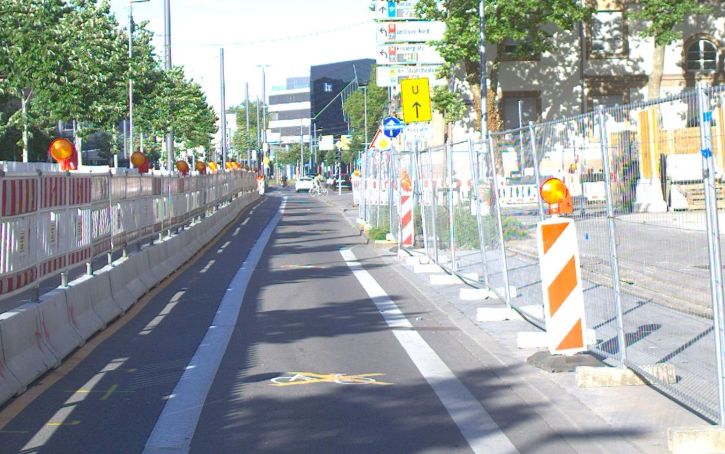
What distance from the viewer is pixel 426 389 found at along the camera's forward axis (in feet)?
47.8

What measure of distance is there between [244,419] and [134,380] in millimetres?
2477

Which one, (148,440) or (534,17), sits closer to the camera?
(148,440)

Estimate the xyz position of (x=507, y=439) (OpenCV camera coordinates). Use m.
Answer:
(0.86, 1.25, 11.92)

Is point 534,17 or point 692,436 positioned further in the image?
point 534,17

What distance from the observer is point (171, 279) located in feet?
90.4

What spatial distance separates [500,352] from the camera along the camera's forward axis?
1794 cm

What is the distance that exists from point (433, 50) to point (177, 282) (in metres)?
24.2

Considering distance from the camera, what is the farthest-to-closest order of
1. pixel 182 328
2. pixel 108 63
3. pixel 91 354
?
pixel 108 63
pixel 182 328
pixel 91 354

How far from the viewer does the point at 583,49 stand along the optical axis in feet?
251

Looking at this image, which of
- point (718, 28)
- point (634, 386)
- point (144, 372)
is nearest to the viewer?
point (634, 386)

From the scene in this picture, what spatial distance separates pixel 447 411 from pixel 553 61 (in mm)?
64070

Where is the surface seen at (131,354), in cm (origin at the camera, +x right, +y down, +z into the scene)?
(-200, 109, 1725)

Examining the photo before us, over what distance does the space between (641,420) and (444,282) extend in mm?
16500

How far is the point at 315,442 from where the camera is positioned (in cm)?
1165

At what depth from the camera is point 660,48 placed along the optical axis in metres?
76.5

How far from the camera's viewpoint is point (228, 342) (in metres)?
18.7

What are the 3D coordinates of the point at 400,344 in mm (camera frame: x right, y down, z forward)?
(357, 1093, 18803)

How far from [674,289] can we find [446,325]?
3916 mm

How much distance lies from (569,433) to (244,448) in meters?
2.11

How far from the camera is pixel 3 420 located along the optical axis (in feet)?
40.2

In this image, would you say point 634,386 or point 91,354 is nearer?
point 634,386

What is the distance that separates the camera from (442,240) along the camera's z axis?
35491mm
